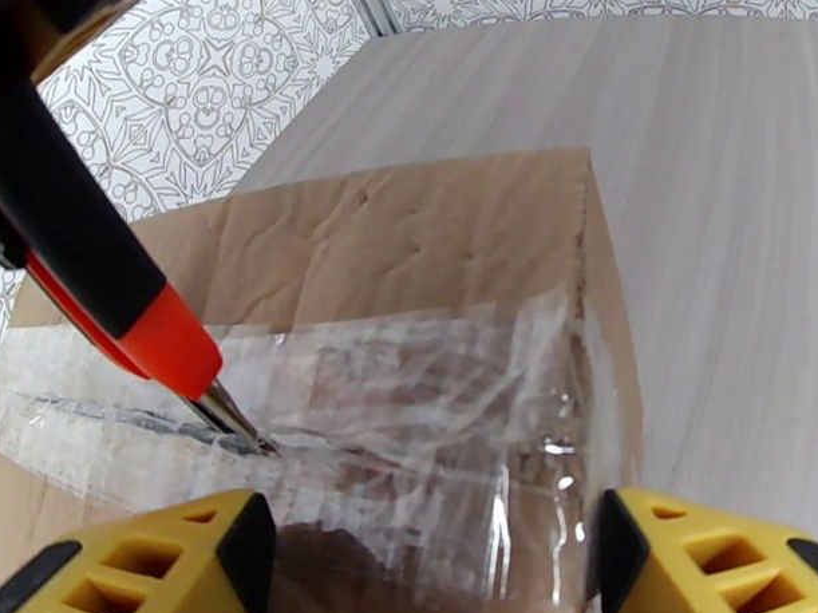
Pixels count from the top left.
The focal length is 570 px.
If the gripper has to get away from the red-and-black utility knife at (85, 249), which way should it move vertically in the image, down or up?
Down
Answer right or left: where is the express box at (394, 249) relative to the red-and-black utility knife at (85, 249) in the photo?
Right
In camera depth, does carrying the red-and-black utility knife at (85, 249) to the express box at (394, 249) take it farther from the lens or closer to the lens?
Farther
